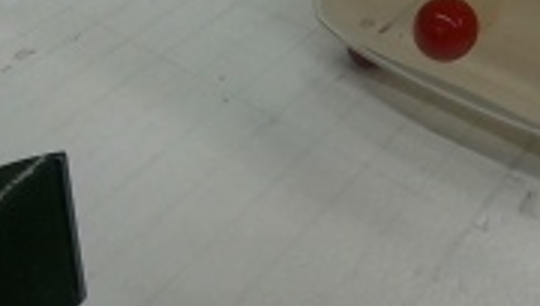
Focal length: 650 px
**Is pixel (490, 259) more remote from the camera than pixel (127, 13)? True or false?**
False.

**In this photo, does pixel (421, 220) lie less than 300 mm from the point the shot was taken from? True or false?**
True.

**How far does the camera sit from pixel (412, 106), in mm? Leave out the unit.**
228

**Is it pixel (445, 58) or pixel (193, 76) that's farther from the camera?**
pixel (193, 76)

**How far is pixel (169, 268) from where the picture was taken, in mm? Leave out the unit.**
189

